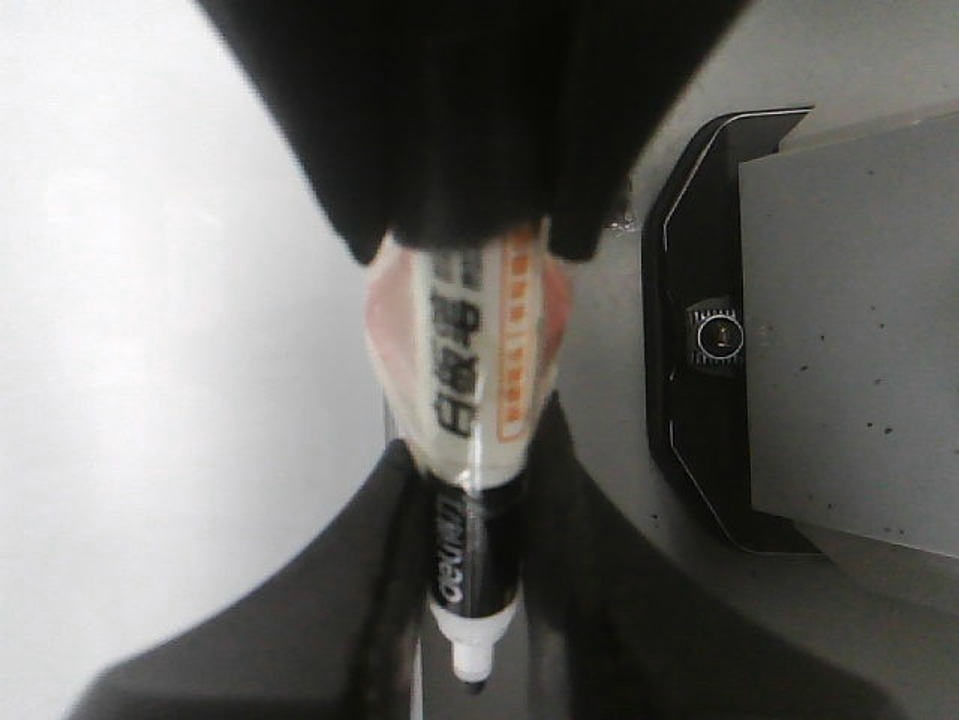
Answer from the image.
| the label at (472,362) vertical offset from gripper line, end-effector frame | up 4 centimeters |
